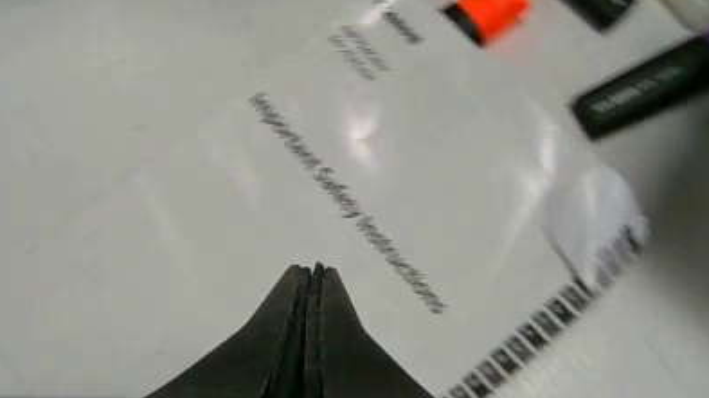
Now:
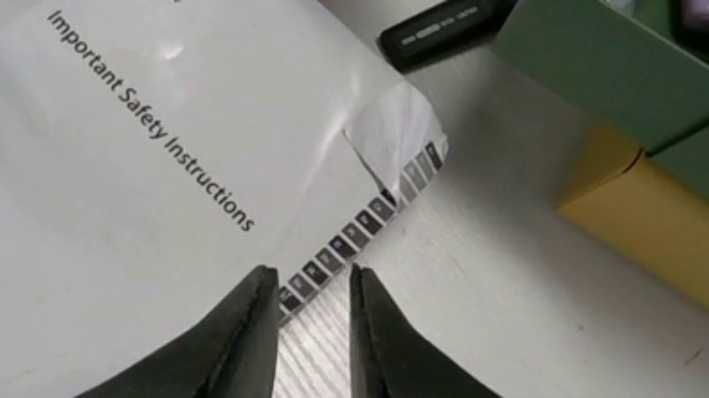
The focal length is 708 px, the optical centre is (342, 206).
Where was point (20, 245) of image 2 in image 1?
[228, 318]
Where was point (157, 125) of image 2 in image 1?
[352, 204]
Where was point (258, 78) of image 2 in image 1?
[448, 156]
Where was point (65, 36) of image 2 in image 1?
[267, 118]
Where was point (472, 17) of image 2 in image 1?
[674, 78]
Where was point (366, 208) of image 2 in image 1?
[558, 296]
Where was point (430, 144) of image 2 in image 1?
[628, 229]
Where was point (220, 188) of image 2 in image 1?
[412, 269]
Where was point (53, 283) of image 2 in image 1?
hidden
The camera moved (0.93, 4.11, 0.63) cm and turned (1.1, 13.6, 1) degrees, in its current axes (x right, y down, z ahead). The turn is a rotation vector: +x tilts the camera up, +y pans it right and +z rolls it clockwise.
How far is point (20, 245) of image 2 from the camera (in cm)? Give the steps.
Match in image 1: (228, 318)
Lens distortion: small
Without the rotation = (228, 318) rotated by (-1.1, -13.6, -1) degrees = (47, 344)
Shift in y = 344 - 245 = 99 px
Pixels from centre = 344 - 206 = 138 px
Depth = (focal length × move down - pixels from centre × move ahead) / shift = (708 × 4.11 - 138 × 0.63) / 99 = (2909.88 - 86.94) / 99 = 2822.94 / 99 = 28.5 cm
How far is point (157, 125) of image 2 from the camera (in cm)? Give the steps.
Match in image 1: (352, 204)
Lens distortion: small
Without the rotation = (352, 204) rotated by (-1.1, -13.6, -1) degrees = (181, 219)
Shift in y = 219 - 125 = 94 px
Pixels from centre = 219 - 206 = 13 px
Depth = (focal length × move down - pixels from centre × move ahead) / shift = (708 × 4.11 - 13 × 0.63) / 94 = (2909.88 - 8.19) / 94 = 2901.69 / 94 = 30.9 cm
